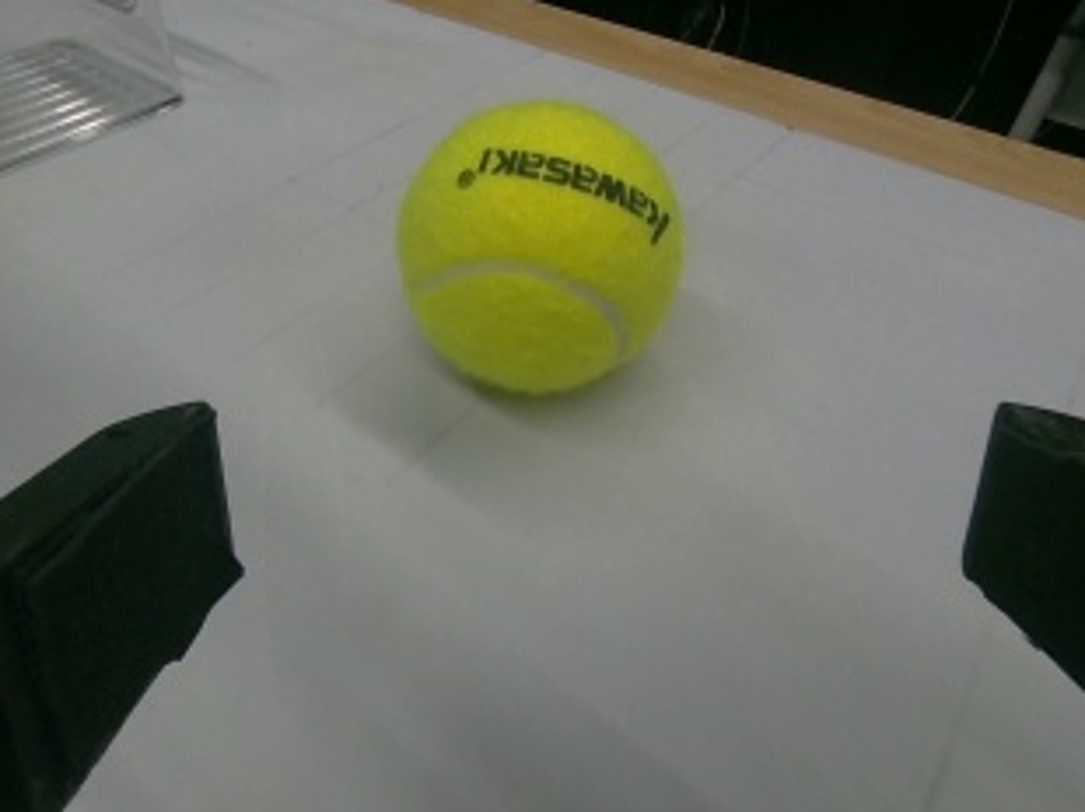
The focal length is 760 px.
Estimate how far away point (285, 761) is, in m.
0.130
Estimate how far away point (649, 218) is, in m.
0.157
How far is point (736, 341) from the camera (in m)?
0.209
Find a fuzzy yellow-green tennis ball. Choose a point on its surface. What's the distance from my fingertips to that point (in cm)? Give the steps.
Where the fingertips would meet: at (594, 453), depth ~ 11.2 cm
Fuzzy yellow-green tennis ball: at (544, 232), depth ~ 14.9 cm
Ahead = object depth - fingertip depth = 14.9 - 11.2 = 3.7 cm
Right of the fingertips ~ -0.7 cm
Down from the fingertips ~ -4.1 cm
Distance = sqrt(ahead**2 + right**2 + down**2) = sqrt(3.7**2 + (-0.7)**2 + (-4.1)**2) = 5.6 cm
